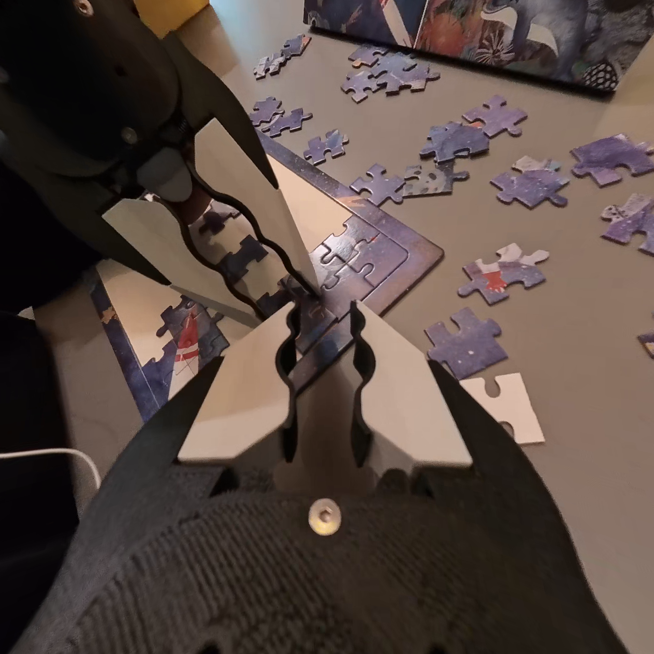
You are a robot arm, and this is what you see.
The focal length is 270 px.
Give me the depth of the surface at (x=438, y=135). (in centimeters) 20.3
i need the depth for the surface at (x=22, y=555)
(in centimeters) 14.3
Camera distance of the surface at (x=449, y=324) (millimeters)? 159
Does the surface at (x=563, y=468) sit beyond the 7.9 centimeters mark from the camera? Yes
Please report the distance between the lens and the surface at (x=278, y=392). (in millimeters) 80
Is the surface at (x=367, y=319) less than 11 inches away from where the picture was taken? Yes
